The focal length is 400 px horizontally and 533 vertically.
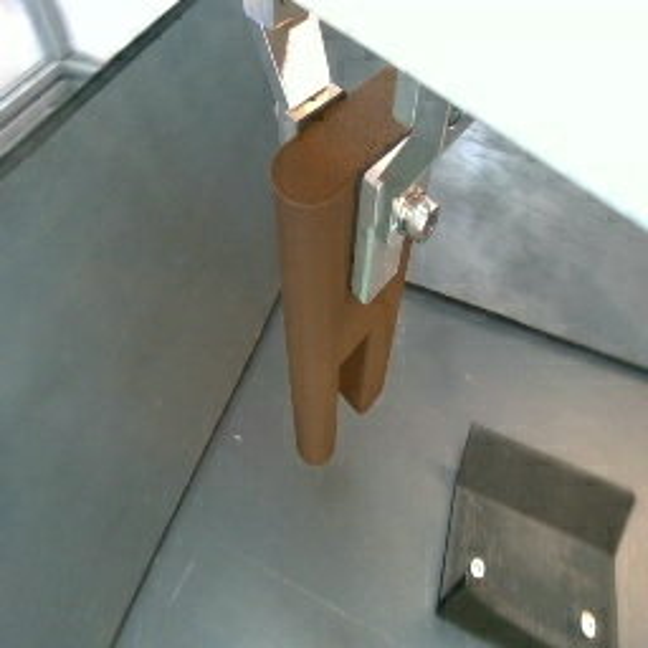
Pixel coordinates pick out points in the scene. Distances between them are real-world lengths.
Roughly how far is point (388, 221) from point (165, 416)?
0.26m

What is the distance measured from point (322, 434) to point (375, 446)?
0.14 meters

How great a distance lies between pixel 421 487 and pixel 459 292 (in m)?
0.16

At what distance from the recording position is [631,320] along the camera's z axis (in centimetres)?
37.0

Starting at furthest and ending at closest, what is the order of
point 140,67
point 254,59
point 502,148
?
point 254,59 > point 502,148 > point 140,67

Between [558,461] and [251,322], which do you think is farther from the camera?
[251,322]

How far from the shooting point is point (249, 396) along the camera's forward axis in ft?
1.23

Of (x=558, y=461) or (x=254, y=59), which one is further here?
(x=254, y=59)

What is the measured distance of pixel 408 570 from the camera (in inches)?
11.90

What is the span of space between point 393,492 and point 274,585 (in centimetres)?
11.0

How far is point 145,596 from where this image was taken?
0.30 metres

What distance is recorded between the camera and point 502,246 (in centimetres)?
39.7

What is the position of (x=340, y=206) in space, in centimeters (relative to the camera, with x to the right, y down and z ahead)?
(0.8, -2.9, 12.6)

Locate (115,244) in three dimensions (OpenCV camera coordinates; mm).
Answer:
(-159, -49, 312)

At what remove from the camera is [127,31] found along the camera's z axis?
680 mm

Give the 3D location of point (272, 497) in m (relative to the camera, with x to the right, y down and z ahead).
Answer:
(-0.037, 0.107, 0.330)

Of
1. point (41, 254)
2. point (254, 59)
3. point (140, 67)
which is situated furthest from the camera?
point (254, 59)

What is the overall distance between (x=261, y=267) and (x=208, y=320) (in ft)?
0.26

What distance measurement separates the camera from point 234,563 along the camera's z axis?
30.7 centimetres

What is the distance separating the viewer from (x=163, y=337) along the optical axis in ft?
1.08

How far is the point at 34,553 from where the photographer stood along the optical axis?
253mm

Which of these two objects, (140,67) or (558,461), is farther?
(140,67)

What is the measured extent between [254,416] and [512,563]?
228 millimetres
